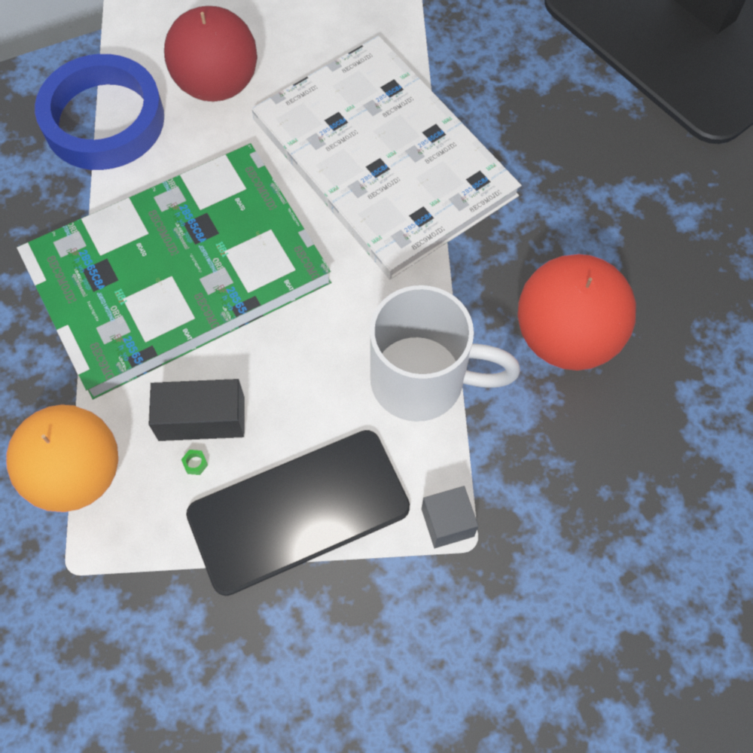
Operator: Estimate how far from the lens the cube at pixel (449,516) is.
Robot: Around 64.7cm.
Operator: Is the phone at pixel (297,512) more in the foreground than the book at pixel (385,155)?
Robot: Yes
Operator: Estimate the distance that separates the book at pixel (385,155) and the surface at (719,645).
Robot: Best guess: 44.5cm.
Operator: Estimate the camera's range to the surface at (612,608).
Robot: Maybe 65.3cm.
Operator: Say whether the surface at (303,89) sits closer to the lens than the surface at (543,465) does.
Robot: No
Operator: What's the camera's distance to the surface at (720,309)?
Robot: About 74.5cm.
Operator: the depth at the surface at (719,645)?
Robot: It's about 64.3cm away.
Operator: Estimate the distance from the camera to the surface at (35,268).
Robot: I'd say 73.4cm.
